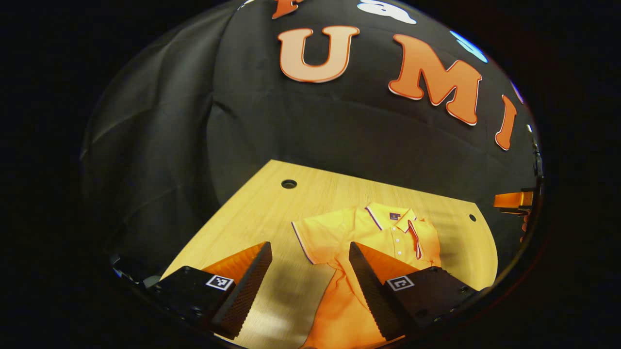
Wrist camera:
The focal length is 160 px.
Measured from the camera, pixel (x=376, y=270) is 89 millimeters away.
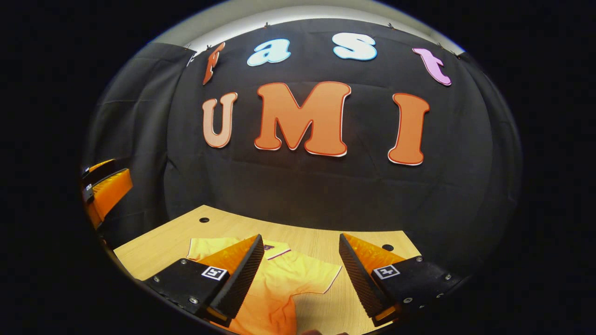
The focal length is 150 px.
Measured from the camera, pixel (x=258, y=135) is 607 millimeters away.
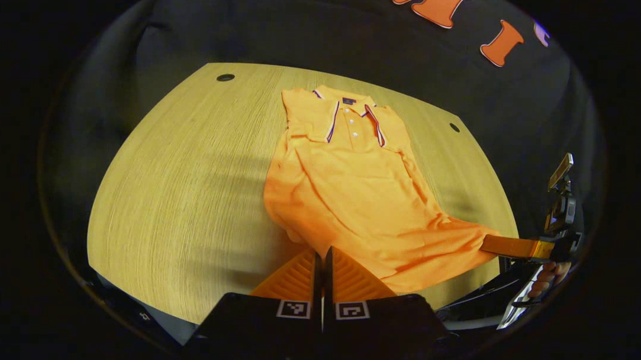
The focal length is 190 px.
Measured from the camera, the wooden table @ (x=181, y=192) is 247 millimeters away.
